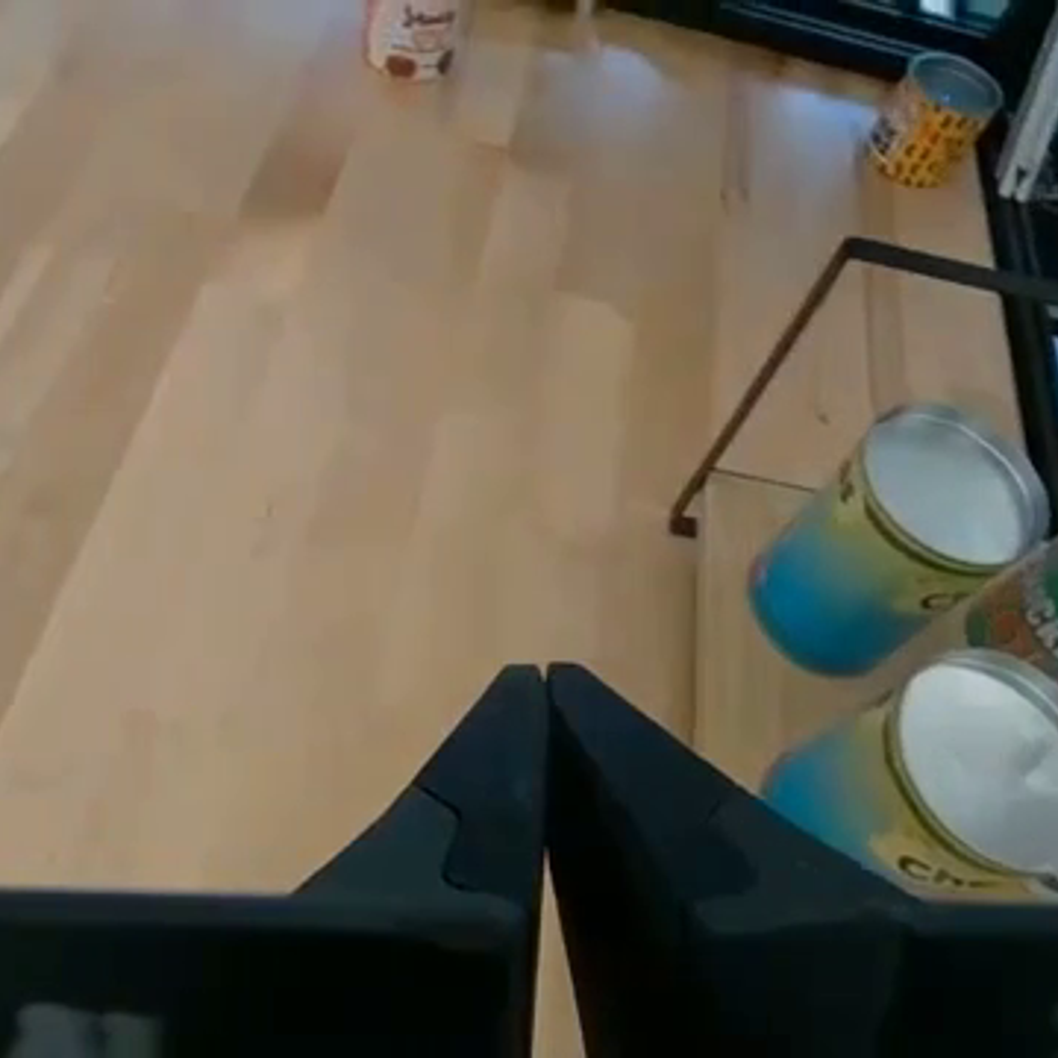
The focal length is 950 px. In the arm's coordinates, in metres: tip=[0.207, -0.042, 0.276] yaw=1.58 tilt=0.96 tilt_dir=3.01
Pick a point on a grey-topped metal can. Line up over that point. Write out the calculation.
Grey-topped metal can: pixel (930, 512)
Where the gripper would land: (316, 1028)
Offset right in the image ~ 0.183 m
Offset up in the image ~ 0.144 m
Image right, in the arm's axes = (cos(yaw), sin(yaw)) = (cos(1.58), sin(1.58)) = (-0.009, 1.000)
Image up, in the arm's axes = (-sin(yaw), cos(yaw)) = (-1.000, -0.009)
Move = offset right * image right + offset up * image up = 0.183 * (-0.009, 1.000) + 0.144 * (-1.000, -0.009) = (-0.146, 0.182) m
Goal = tip + move = (0.207, -0.042) + (-0.146, 0.182) = (0.061, 0.140) m
Distance to move = sqrt((-0.146)**2 + 0.182**2) = 0.233 m
Lined up already (within 0.02 m)? 0.233 >= 0.02, so no
